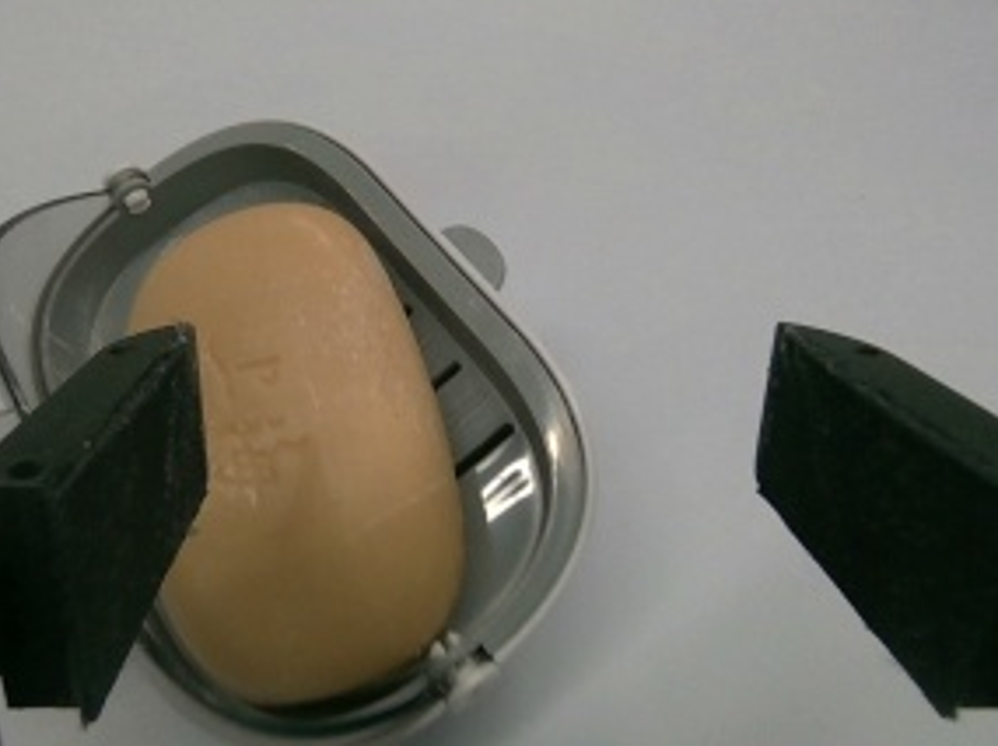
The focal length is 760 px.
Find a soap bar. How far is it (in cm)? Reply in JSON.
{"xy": [313, 579], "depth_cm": 12.4}
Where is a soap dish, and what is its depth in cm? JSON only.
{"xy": [64, 260], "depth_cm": 17.0}
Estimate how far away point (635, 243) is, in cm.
22.7
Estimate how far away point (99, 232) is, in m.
0.172
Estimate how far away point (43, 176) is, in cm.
23.3
